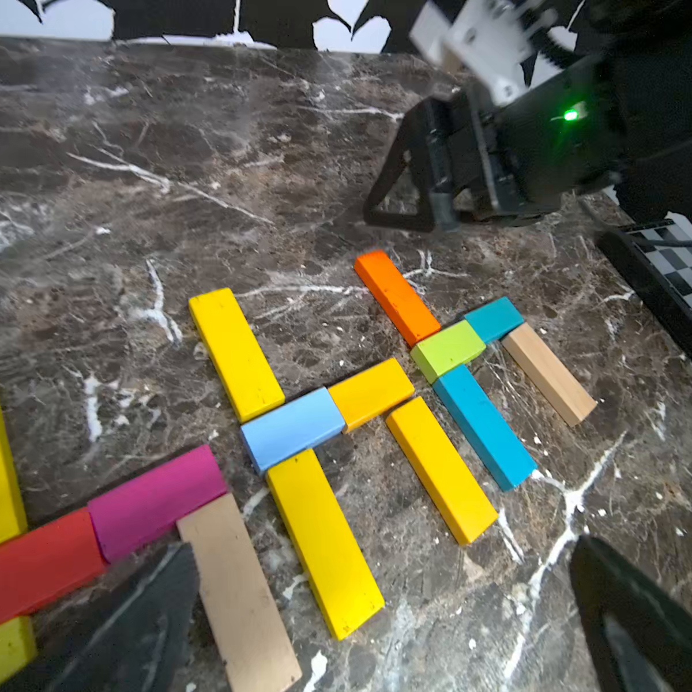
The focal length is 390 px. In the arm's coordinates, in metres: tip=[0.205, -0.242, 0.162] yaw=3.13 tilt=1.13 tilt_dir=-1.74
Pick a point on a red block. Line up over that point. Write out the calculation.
Red block: pixel (7, 578)
Going straight down, the gripper lands at: (293, 603)
Gap right in the picture ≈ -0.128 m
Gap up in the picture ≈ 0.006 m
Picture right, in the arm's axes = (cos(yaw), sin(yaw)) = (cos(3.13), sin(3.13)) = (-1.000, 0.012)
Picture up, in the arm's axes = (-sin(yaw), cos(yaw)) = (-0.012, -1.000)
Move = gap right * picture right + gap up * picture up = -0.128 * (-1.000, 0.012) + 0.006 * (-0.012, -1.000) = (0.128, -0.008) m
Goal = tip + move = (0.205, -0.242) + (0.128, -0.008) = (0.333, -0.250) m
Distance to move = sqrt(0.128^2 + (-0.008)^2) = 0.128 m
Already lined up (within 0.02 m)? 0.128 >= 0.02, so no
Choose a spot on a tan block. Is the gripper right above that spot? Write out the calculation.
Tan block: pixel (240, 593)
Going straight down, the gripper lands at: (293, 603)
Gap right in the picture ≈ -0.029 m
Gap up in the picture ≈ 0.003 m
Picture right, in the arm's axes = (cos(yaw), sin(yaw)) = (cos(3.13), sin(3.13)) = (-1.000, 0.012)
Picture up, in the arm's axes = (-sin(yaw), cos(yaw)) = (-0.012, -1.000)
Move = gap right * picture right + gap up * picture up = -0.029 * (-1.000, 0.012) + 0.003 * (-0.012, -1.000) = (0.029, -0.003) m
Goal = tip + move = (0.205, -0.242) + (0.029, -0.003) = (0.234, -0.245) m
Distance to move = sqrt(0.029^2 + (-0.003)^2) = 0.029 m
Lined up (within 0.02 m)? 0.029 >= 0.02, so no
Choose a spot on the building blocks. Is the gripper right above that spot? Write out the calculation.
Building blocks: pixel (288, 427)
Going straight down, the gripper lands at: (293, 603)
Gap right in the picture ≈ -0.016 m
Gap up in the picture ≈ 0.086 m
Picture right, in the arm's axes = (cos(yaw), sin(yaw)) = (cos(3.13), sin(3.13)) = (-1.000, 0.012)
Picture up, in the arm's axes = (-sin(yaw), cos(yaw)) = (-0.012, -1.000)
Move = gap right * picture right + gap up * picture up = -0.016 * (-1.000, 0.012) + 0.086 * (-0.012, -1.000) = (0.015, -0.086) m
Goal = tip + move = (0.205, -0.242) + (0.015, -0.086) = (0.220, -0.328) m
Distance to move = sqrt(0.015^2 + (-0.086)^2) = 0.087 m
Lined up (within 0.02 m)? 0.087 >= 0.02, so no
